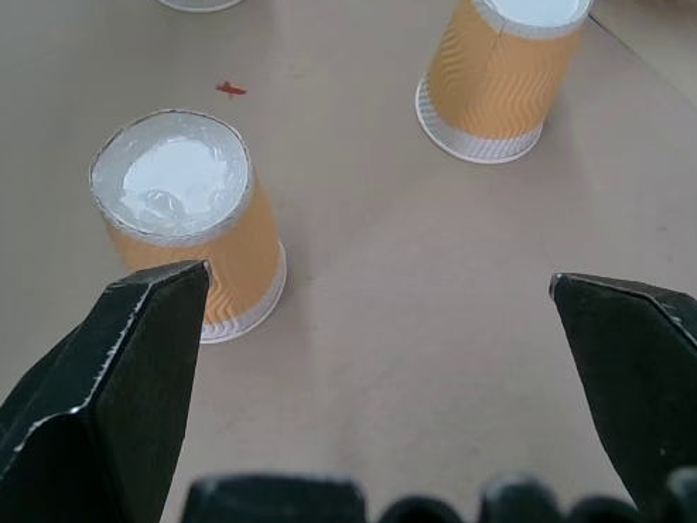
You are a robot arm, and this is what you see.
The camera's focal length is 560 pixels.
- Which lies at a shorter distance from the camera: the surface at (495, 82) or the surface at (133, 397)?
- The surface at (133, 397) is the nearer one.
- For the surface at (537, 60) and the surface at (112, 112), which is farther from the camera?
- My answer is the surface at (112, 112).
- What distance separates the surface at (546, 53) from the camera? Answer in cm.
- 24.4 centimetres from the camera.
- Which sits in front relative to the camera, the surface at (184, 414) or the surface at (191, 28)?
- That would be the surface at (184, 414).
- Tell me how far it is between the surface at (537, 60) and the surface at (191, 28). Answer in cm.
- 20.1 centimetres or so.
